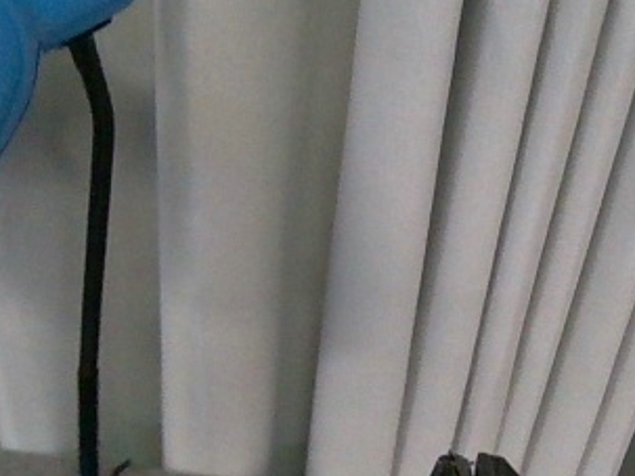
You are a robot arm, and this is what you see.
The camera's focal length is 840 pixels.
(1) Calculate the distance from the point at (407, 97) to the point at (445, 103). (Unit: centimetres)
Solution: 1.9
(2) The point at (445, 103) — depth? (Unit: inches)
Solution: 16.1
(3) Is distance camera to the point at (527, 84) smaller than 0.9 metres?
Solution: yes
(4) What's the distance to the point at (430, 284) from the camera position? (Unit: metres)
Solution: 0.473
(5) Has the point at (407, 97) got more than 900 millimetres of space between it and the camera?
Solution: no
